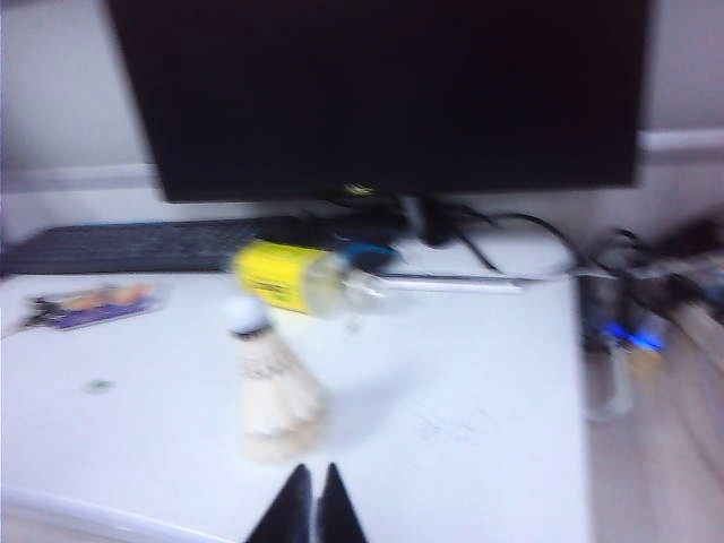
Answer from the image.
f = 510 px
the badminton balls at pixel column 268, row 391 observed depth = 327mm
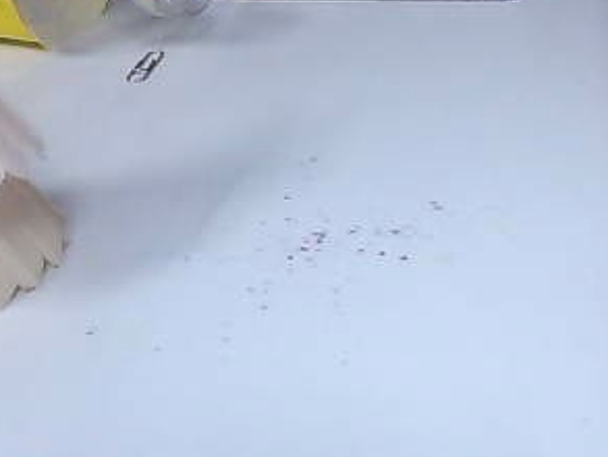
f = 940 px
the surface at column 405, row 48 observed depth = 391mm
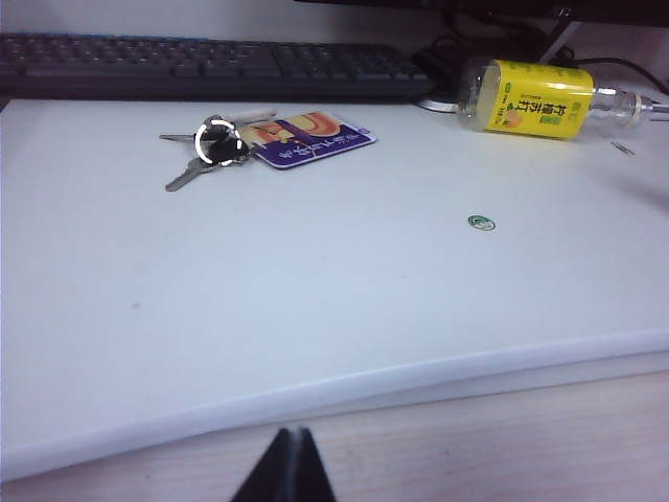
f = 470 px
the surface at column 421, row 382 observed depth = 221mm
